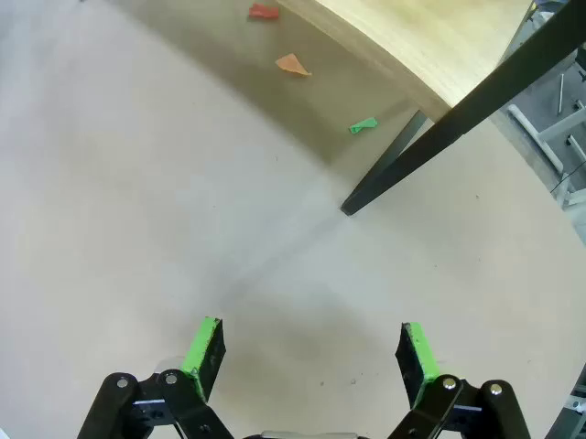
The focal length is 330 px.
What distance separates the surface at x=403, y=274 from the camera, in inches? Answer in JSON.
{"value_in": 9.6}
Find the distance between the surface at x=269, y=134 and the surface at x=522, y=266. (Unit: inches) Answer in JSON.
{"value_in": 9.7}
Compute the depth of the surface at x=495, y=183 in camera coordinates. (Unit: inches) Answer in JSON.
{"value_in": 10.0}
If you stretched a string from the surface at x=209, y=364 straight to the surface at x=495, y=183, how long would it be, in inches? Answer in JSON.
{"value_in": 10.6}
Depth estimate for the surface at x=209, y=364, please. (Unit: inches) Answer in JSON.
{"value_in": 4.8}
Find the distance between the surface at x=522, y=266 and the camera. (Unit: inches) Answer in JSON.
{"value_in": 9.5}
